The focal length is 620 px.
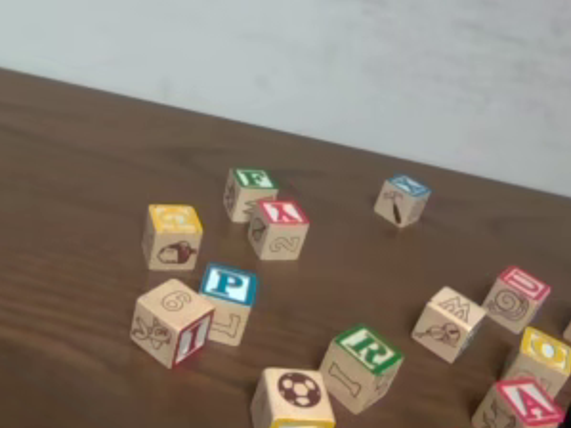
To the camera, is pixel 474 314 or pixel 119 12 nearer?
pixel 474 314

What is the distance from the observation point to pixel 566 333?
0.443 metres

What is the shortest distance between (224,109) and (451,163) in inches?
9.46

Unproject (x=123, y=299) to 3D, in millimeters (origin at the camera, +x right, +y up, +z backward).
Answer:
(-95, -49, -355)

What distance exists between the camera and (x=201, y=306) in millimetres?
323

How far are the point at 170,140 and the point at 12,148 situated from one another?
13.5 cm

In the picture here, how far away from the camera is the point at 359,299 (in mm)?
418

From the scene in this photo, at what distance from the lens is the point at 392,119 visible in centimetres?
62.5

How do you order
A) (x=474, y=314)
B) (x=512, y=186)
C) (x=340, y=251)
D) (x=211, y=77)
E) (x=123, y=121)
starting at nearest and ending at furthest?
(x=474, y=314)
(x=340, y=251)
(x=123, y=121)
(x=211, y=77)
(x=512, y=186)

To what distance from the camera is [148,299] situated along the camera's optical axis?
1.041 feet

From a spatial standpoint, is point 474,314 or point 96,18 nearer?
point 474,314

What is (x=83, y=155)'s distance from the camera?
479mm

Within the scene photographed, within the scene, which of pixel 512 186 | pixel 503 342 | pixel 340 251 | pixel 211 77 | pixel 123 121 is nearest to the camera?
pixel 503 342

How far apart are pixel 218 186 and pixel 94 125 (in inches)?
5.08

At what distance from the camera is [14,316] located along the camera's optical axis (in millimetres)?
320

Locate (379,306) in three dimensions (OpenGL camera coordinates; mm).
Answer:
(61, -62, -417)

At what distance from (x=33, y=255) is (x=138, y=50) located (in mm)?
277

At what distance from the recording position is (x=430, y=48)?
590 millimetres

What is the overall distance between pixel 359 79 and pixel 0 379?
1.413ft

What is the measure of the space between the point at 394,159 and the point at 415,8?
0.482 ft

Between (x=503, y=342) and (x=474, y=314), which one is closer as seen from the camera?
(x=474, y=314)

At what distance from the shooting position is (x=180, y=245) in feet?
1.250

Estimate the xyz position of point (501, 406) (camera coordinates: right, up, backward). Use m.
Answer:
(0.111, -0.100, -0.328)
